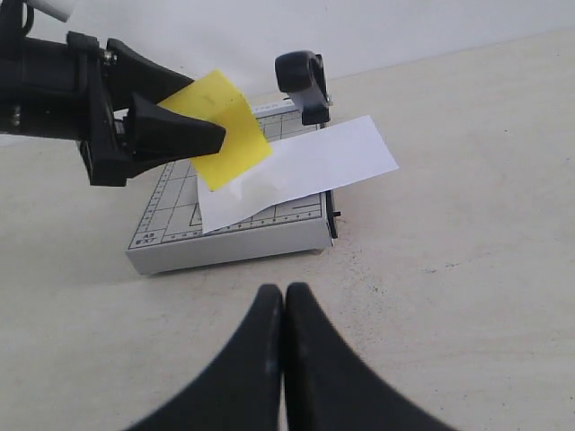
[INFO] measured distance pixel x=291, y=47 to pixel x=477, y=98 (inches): 10.4
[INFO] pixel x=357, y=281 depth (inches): 13.6
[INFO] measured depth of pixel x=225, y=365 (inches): 3.1
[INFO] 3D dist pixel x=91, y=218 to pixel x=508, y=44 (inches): 22.8
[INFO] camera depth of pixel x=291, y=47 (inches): 25.0
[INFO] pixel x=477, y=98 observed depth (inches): 20.2
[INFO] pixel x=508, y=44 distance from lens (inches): 23.7
